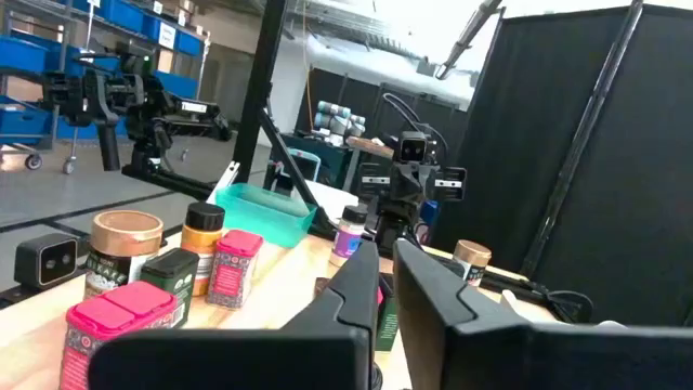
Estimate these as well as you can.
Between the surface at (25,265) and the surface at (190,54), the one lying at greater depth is the surface at (190,54).
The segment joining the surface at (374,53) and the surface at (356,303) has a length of 590cm.
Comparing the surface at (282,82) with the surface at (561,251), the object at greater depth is the surface at (282,82).
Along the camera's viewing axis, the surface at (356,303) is 7cm out.
